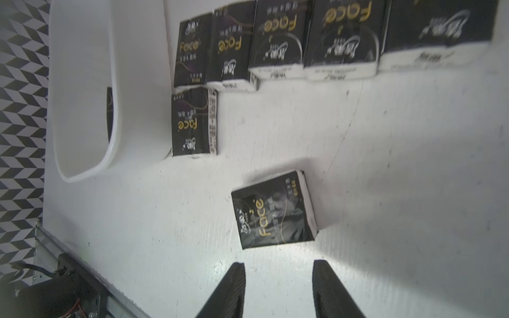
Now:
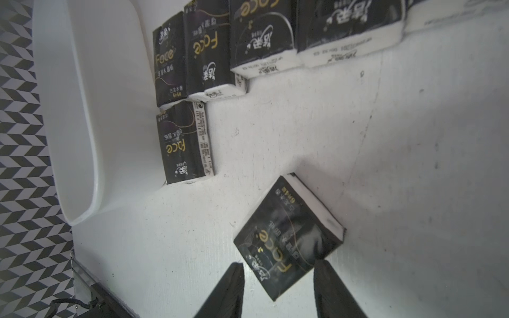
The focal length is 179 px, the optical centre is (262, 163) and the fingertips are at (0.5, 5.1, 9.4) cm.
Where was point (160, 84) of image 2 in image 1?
[180, 68]
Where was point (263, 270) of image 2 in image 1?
[246, 226]
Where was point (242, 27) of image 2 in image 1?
[263, 39]
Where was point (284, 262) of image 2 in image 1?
[266, 230]
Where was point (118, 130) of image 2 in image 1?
[139, 101]
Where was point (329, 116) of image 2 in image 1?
[320, 120]
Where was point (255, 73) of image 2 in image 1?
[267, 76]
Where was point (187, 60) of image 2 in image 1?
[210, 54]
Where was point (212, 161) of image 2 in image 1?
[217, 142]
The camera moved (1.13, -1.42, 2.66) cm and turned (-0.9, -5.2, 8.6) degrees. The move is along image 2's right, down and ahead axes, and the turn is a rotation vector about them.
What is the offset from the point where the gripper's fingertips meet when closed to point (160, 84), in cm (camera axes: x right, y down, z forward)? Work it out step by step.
Match in image 1: (180, 68)
Lens distortion: small, but non-square pixels can throw off triangulation
Depth ≈ 15.0 cm
Right of the camera ≈ -8.7 cm
Down from the camera ≈ -6.3 cm
From the fingertips = (right, down, depth) − fingertips = (-8.7, -6.3, 15.0) − (0.5, 5.1, 9.4) = (-9.2, -11.4, 5.6) cm
Between the fingers? no
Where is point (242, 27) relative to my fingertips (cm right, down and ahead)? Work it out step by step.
Match in image 1: (263, 39)
Lens distortion: small, but non-square pixels can throw off triangulation
Depth ≈ 10.1 cm
Right of the camera ≈ -1.2 cm
Down from the camera ≈ -7.2 cm
From the fingertips = (right, down, depth) − fingertips = (-1.2, -7.2, 10.1) − (0.5, 5.1, 9.4) = (-1.7, -12.3, 0.7) cm
Between the fingers? no
